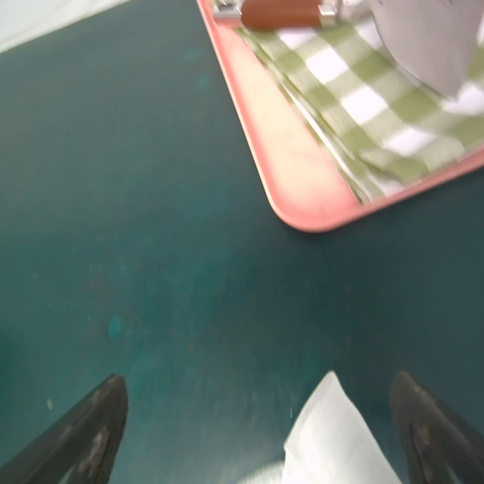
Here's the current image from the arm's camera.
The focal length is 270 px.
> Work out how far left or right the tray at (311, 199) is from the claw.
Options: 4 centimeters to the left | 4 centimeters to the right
4 centimeters to the right
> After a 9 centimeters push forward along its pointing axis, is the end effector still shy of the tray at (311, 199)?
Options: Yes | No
Yes
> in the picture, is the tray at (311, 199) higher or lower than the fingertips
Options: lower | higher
higher
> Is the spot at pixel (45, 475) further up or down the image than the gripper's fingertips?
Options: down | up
down
